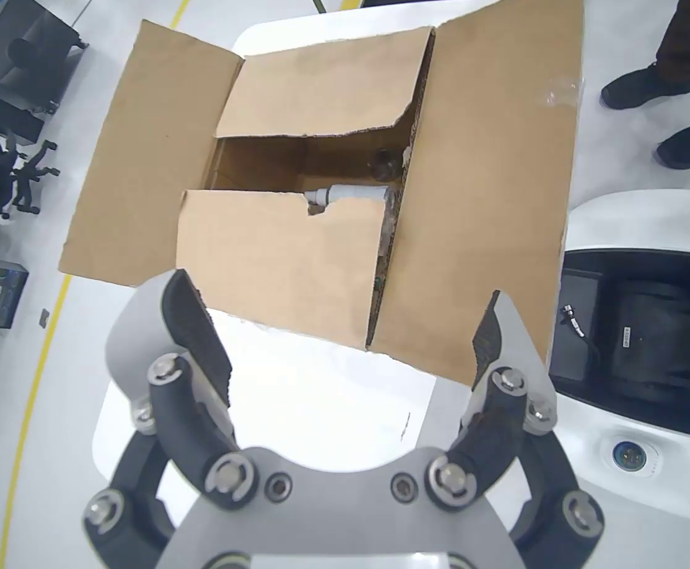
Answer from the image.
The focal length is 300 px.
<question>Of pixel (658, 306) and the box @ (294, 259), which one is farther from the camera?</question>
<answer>pixel (658, 306)</answer>
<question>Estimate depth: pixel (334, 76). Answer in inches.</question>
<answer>about 11.4 inches</answer>
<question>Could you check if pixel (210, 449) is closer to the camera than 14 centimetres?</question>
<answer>yes</answer>
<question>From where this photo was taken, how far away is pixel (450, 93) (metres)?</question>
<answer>about 0.234 metres</answer>
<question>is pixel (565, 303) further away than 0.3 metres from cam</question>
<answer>yes</answer>
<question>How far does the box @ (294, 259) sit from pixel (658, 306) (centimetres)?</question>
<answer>about 72.6 centimetres</answer>
